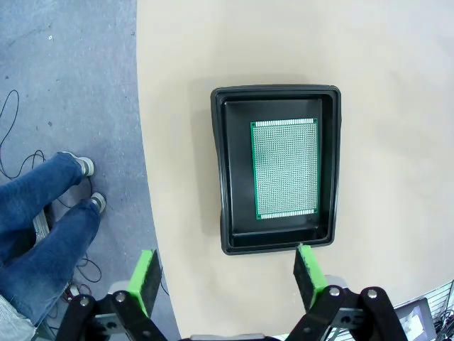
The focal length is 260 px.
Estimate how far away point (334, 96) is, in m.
0.247
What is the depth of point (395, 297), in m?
0.368
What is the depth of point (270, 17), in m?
0.253
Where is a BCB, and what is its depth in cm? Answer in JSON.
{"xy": [285, 169], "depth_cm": 29.7}
